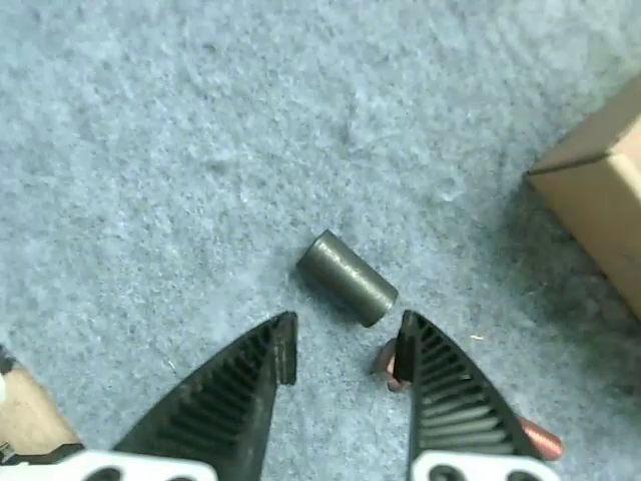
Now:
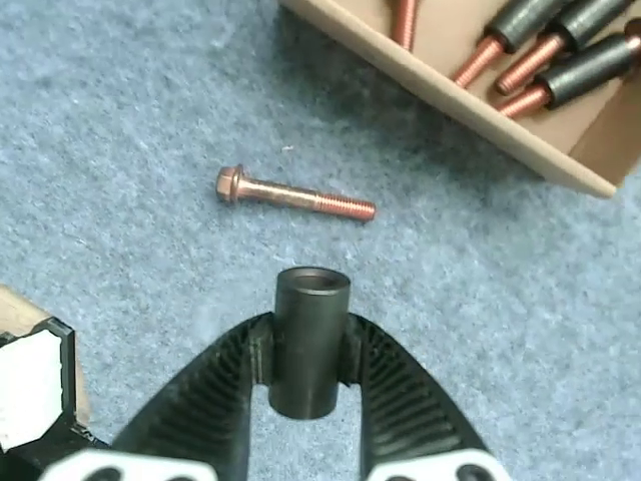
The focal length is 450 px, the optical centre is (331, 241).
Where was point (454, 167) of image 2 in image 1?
out of view
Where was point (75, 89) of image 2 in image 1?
[249, 186]
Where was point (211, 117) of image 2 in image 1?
[397, 271]
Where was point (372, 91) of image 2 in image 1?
[597, 305]
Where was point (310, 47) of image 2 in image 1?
[543, 233]
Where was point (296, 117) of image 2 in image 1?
[498, 304]
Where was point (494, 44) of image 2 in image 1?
out of view
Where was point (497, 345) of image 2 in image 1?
out of view
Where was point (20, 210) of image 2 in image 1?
[105, 301]
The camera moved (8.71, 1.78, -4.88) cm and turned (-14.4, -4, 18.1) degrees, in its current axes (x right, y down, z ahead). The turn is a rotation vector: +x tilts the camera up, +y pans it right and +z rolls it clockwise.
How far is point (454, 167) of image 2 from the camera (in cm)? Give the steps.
Match in image 1: out of view, so can't triangulate
Estimated depth ≈ 21.6 cm
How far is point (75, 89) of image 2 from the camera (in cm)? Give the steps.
Match in image 1: (249, 186)
Lens distortion: small
Corrected for the turn = (249, 186) rotated by (14.4, 4, -18.1) degrees = (245, 94)
Parallax in x = 245 - 75 = 170 px
Pixels from centre = 245 - 331 = -86 px
Depth = (focal length × move right - pixels from centre × move ahead) / parallax = (450 × 8.71 - (-86) × (-4.88)) / 170 = (3919.5 - 419.68) / 170 = 3499.82 / 170 = 20.6 cm
